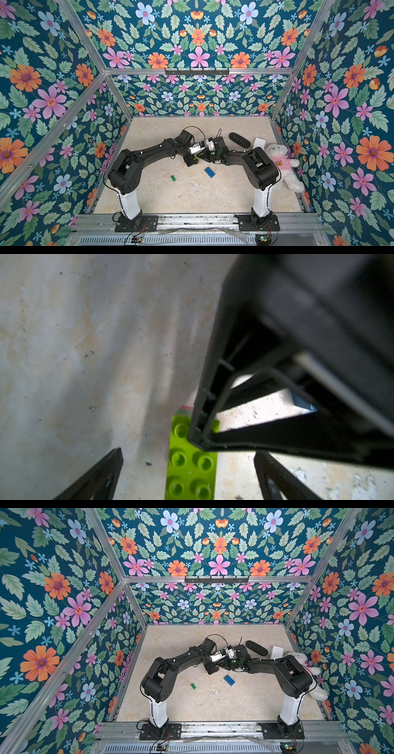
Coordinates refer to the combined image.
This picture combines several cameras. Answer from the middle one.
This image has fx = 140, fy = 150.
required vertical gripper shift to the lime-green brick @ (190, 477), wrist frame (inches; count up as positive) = -0.3
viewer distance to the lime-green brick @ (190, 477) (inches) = 3.6
